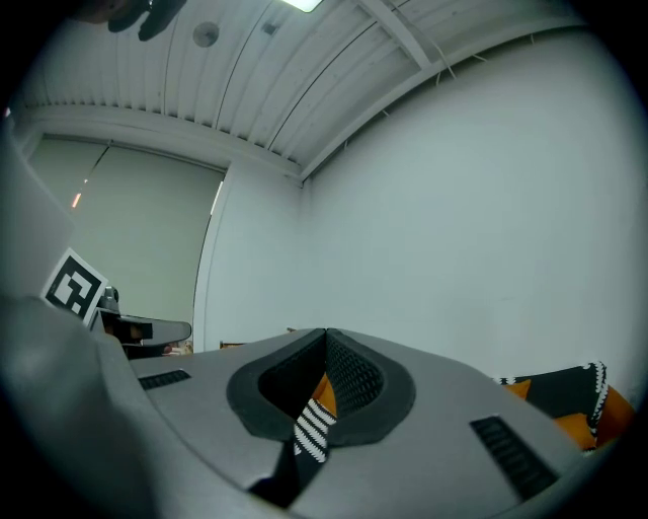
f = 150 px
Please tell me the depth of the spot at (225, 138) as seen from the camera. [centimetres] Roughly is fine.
148 centimetres.
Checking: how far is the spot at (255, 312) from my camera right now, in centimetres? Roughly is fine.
145 centimetres.
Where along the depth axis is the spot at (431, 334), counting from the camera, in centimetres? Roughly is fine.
72 centimetres.
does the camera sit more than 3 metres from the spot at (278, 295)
No.
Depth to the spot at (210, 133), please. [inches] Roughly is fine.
53 inches.
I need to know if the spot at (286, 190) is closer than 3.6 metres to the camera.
Yes.
